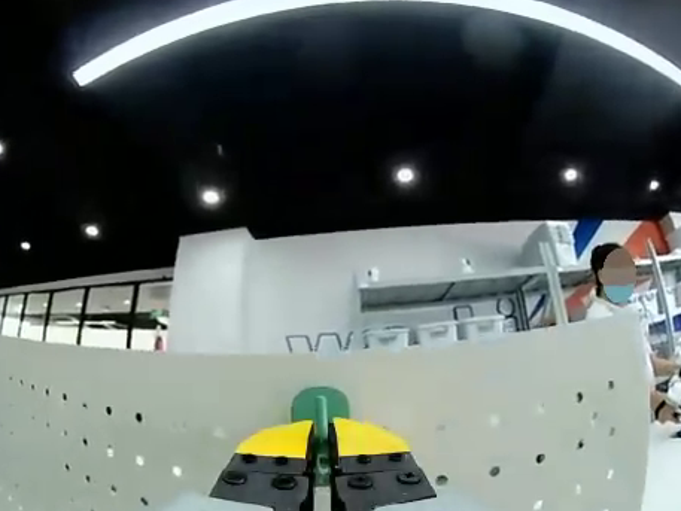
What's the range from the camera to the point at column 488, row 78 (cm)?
183 centimetres
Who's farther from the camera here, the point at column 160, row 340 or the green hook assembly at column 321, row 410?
The point at column 160, row 340
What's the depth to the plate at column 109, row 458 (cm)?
12 centimetres
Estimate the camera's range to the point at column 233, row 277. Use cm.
256 centimetres
